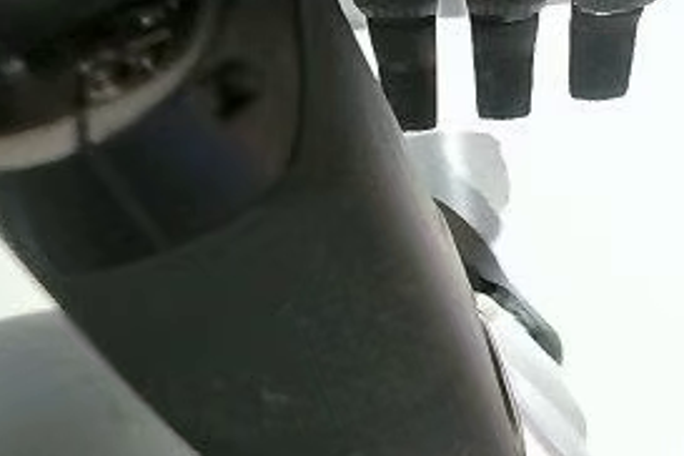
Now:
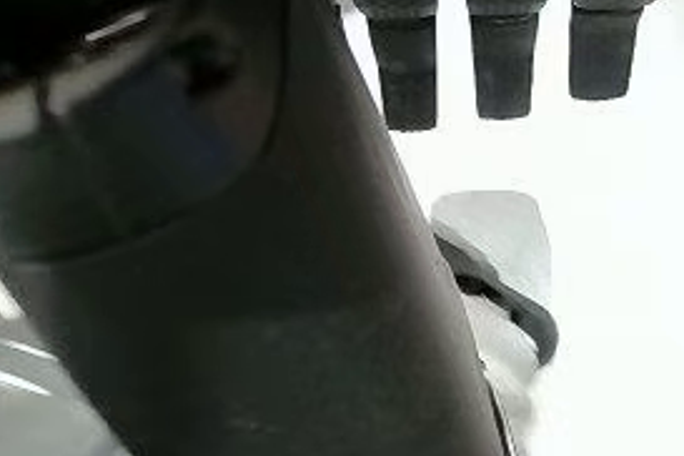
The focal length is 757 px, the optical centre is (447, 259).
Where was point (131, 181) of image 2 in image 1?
on the gripper
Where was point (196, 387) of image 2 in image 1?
on the gripper
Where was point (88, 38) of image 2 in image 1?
on the gripper
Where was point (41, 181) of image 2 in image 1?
on the gripper
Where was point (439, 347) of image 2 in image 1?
on the gripper
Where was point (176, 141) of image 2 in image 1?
on the gripper
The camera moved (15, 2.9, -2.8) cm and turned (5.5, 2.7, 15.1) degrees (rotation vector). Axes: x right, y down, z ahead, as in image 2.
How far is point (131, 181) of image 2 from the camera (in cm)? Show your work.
In image 1: it moves with the camera, so can't triangulate
Depth by eye ~ 5.6 cm
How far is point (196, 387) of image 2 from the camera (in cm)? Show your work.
In image 1: it moves with the camera, so can't triangulate
Depth by eye ~ 7.0 cm
